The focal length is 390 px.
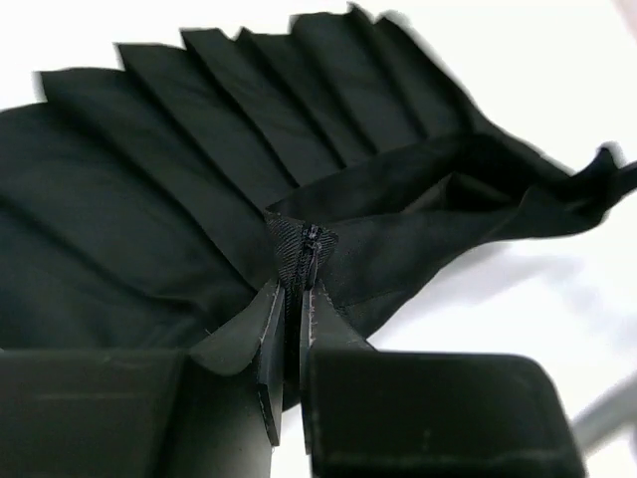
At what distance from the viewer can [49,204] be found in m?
0.256

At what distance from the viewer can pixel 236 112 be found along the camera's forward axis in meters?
0.312

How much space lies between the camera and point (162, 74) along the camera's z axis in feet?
1.013

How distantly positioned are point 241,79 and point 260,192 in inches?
4.23

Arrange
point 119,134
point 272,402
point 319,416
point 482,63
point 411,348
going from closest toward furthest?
point 319,416 → point 272,402 → point 119,134 → point 411,348 → point 482,63

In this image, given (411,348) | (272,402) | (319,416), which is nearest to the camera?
(319,416)

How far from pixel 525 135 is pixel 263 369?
49.0cm

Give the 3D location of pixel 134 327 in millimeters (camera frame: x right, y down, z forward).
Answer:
(-108, 52, 239)

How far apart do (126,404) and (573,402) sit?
19.37 inches

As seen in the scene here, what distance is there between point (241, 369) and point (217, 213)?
0.225 metres

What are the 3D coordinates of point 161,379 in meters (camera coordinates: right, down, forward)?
(-0.013, 0.012, 0.035)

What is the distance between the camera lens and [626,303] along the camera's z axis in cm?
44.5

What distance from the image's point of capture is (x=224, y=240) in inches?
10.64

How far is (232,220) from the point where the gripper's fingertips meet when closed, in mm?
141

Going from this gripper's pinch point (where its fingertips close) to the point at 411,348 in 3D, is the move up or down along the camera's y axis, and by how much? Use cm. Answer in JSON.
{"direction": "down", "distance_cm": 8.1}

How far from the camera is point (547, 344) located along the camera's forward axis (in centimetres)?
40.5

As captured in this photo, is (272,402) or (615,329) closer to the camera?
(272,402)

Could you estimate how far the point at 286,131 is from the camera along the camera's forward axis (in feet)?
1.018

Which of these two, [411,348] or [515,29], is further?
[515,29]

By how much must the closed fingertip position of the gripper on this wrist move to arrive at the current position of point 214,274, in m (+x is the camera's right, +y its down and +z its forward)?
(-0.060, 0.005, 0.115)

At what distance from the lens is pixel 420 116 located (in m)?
0.337

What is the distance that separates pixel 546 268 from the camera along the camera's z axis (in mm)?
426

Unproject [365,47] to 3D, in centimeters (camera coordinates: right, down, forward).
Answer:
(5.2, -18.4, 36.6)

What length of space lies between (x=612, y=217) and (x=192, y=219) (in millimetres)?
488

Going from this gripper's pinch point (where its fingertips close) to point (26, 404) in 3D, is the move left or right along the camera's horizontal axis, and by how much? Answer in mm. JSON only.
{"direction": "left", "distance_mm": 17}

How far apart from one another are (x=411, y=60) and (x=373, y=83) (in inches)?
2.26

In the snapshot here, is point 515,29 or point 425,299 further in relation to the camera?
point 515,29
